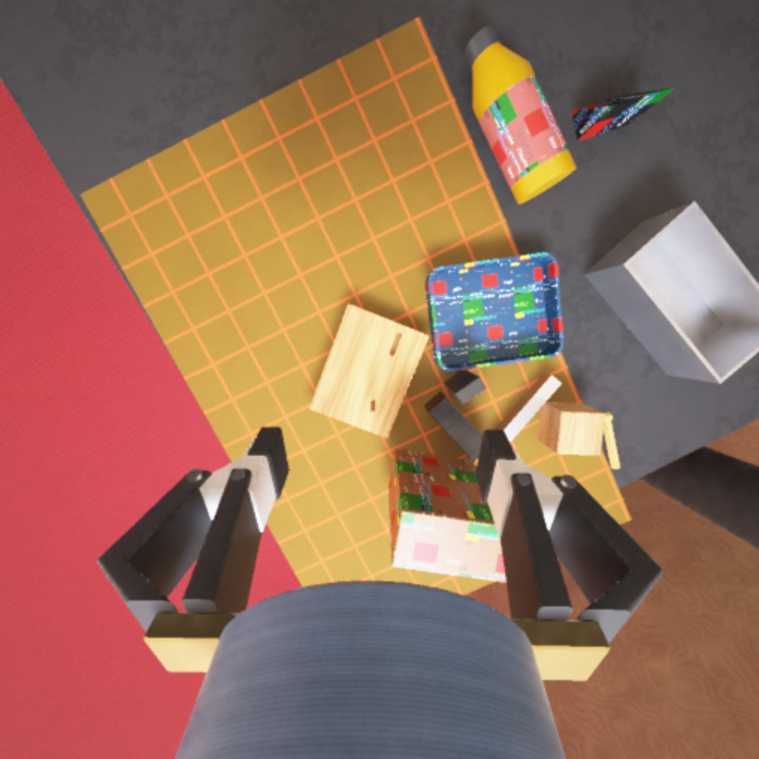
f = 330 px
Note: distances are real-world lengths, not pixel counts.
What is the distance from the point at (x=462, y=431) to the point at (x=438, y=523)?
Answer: ~10.5 cm
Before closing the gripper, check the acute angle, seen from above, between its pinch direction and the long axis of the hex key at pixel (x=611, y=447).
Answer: ~74°
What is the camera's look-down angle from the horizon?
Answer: ~81°
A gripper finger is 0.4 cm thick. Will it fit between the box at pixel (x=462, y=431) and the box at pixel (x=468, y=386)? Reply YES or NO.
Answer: YES
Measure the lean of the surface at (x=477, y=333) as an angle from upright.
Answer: ~90°
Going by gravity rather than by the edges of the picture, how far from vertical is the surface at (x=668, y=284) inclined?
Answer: ~90°
